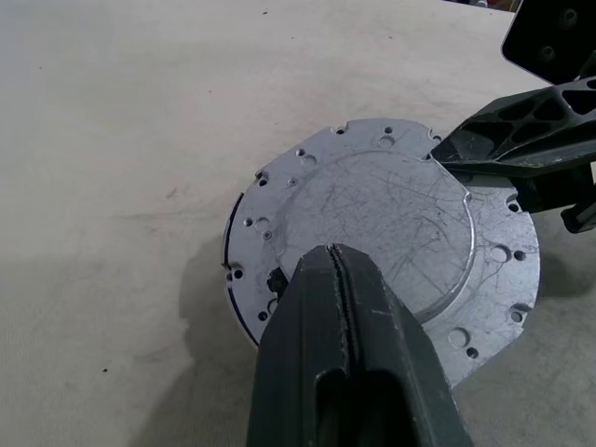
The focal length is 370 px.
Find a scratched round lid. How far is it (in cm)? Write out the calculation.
Pixel: (452, 242)
Edges: (232, 211), (538, 275)
Apparent size = sqrt((538 - 232)**2 + (275 - 211)**2) = 313 px
True size ~ 9.6 cm
Distance from the camera = focal length * true size / apparent size = 370 * 9.6 / 313 = 11.3 cm
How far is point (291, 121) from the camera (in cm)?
20.7
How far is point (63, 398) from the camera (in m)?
0.109
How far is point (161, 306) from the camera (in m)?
0.129
